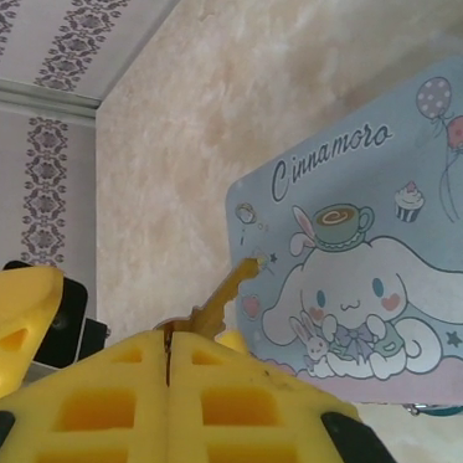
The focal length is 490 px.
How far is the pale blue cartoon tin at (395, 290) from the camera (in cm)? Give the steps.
Actual size ≈ 13.1 cm
Opposite edges: (395, 89), (395, 402)
Size in the image = 402 − 89 = 313 px
Depth = focal length × actual size ÷ size in the image = 490 × 13.1 ÷ 313 = 20.5 cm
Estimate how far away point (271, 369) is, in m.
0.076
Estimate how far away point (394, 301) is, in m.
0.203
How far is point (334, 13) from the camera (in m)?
0.361
